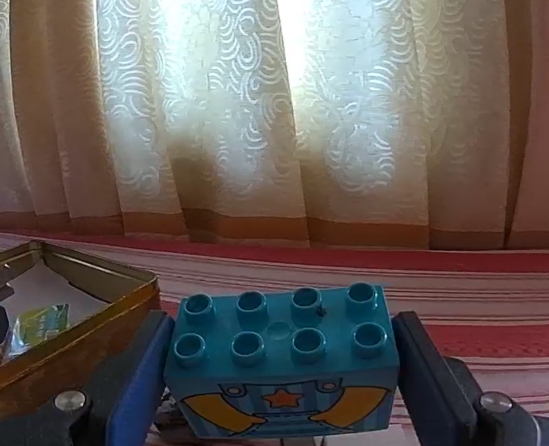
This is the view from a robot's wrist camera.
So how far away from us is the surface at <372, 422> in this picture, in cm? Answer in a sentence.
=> In this image, the depth of the surface at <372, 422> is roughly 10.6 centimeters.
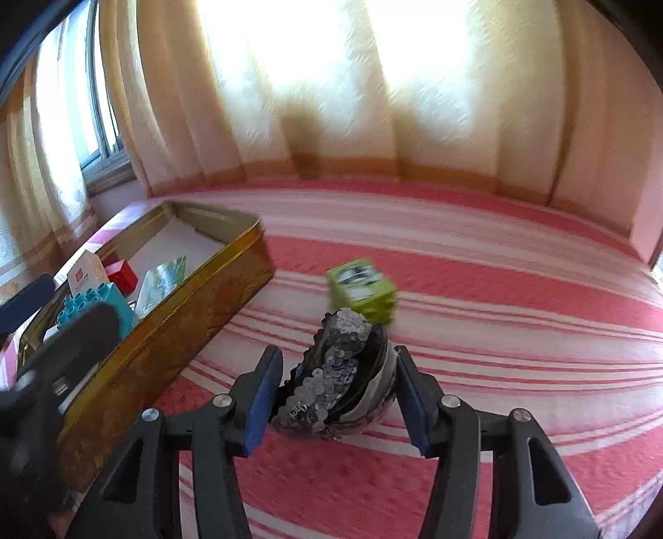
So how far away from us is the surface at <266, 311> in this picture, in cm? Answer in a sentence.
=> In this image, the depth of the surface at <266, 311> is roughly 18.9 centimeters.
